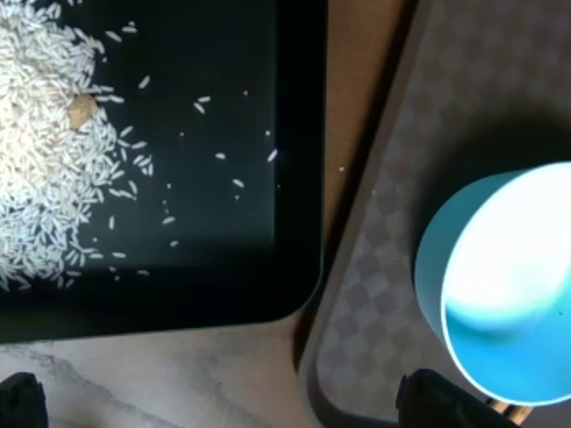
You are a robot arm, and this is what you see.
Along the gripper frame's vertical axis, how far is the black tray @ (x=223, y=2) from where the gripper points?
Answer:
5.1 centimeters up
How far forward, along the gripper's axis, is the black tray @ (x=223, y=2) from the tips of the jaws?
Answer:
19.1 centimeters
